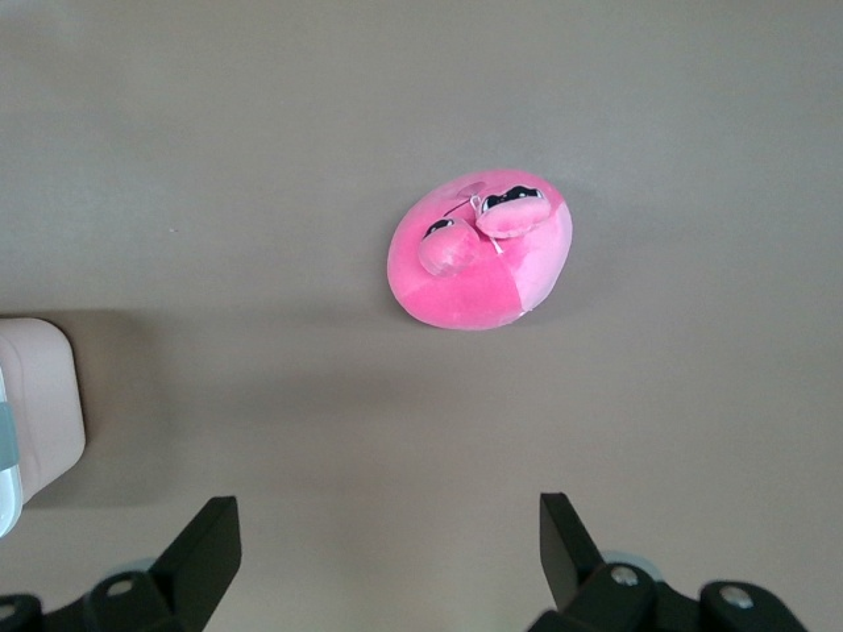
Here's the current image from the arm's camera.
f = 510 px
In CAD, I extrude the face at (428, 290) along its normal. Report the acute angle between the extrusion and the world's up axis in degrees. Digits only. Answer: 44
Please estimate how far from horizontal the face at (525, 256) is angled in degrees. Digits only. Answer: 32
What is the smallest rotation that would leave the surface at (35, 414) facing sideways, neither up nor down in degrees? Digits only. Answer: 5
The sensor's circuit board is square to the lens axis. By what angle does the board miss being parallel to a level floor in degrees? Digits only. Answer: 10
